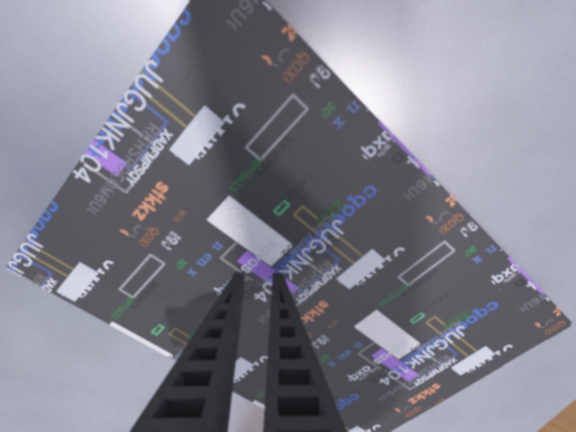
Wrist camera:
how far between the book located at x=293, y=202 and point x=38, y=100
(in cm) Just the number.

8.6

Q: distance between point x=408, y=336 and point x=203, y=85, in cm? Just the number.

12.2

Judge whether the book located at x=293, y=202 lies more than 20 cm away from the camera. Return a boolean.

False

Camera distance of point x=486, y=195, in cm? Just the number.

13.0

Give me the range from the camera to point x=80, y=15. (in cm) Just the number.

10.1

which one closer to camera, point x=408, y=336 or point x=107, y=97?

point x=107, y=97

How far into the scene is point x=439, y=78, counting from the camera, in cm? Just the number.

11.1

